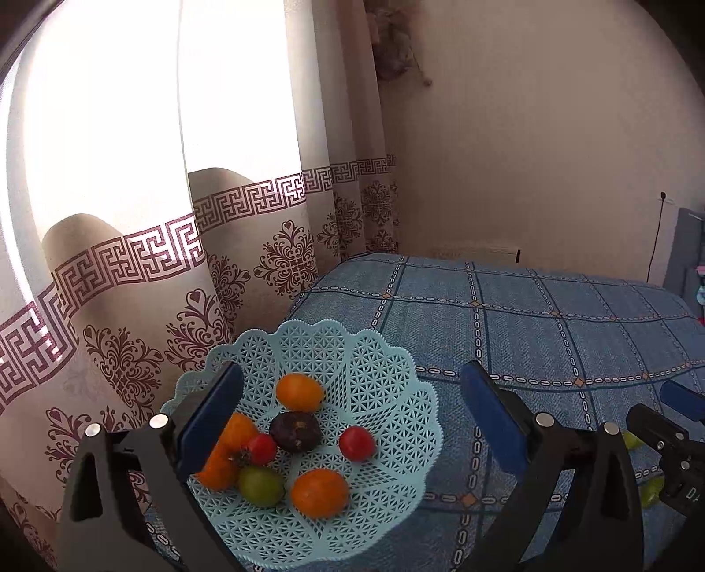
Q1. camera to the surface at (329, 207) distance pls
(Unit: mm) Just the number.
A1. 541

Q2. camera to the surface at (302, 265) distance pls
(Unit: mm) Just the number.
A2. 449

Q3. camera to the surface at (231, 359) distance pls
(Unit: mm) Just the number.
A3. 241

